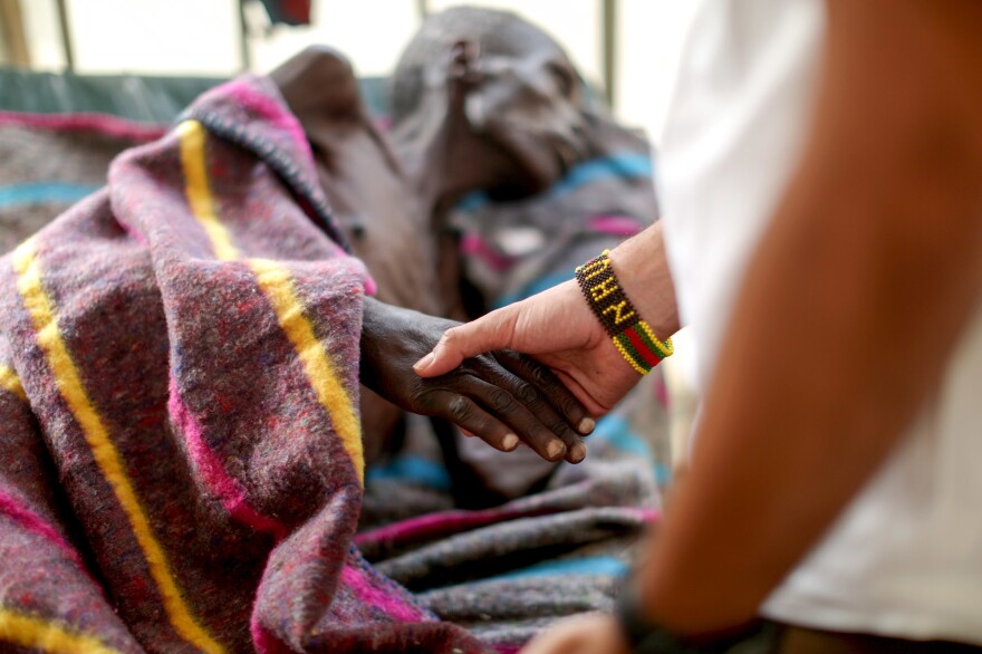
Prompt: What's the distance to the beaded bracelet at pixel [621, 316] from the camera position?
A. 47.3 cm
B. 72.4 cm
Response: B

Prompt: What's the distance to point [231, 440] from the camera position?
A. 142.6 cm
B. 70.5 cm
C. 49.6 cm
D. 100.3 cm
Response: B

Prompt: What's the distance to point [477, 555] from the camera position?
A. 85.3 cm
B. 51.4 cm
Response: A

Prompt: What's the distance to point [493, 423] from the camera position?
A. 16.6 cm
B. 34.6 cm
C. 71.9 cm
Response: C

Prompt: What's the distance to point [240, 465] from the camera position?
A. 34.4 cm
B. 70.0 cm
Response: B

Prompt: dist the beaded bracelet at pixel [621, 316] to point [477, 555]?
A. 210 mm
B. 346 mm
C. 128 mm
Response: A

